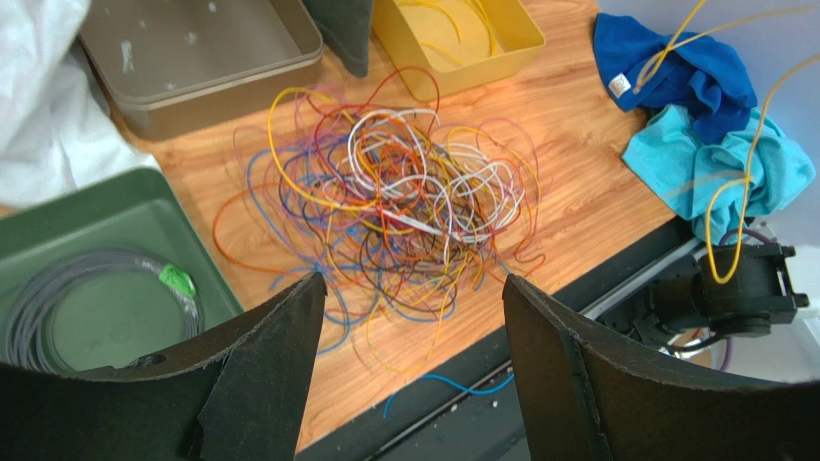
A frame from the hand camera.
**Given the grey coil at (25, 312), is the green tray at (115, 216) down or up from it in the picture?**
Up

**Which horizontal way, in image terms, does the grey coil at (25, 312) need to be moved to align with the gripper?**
Right

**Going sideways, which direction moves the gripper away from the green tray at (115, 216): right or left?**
Right

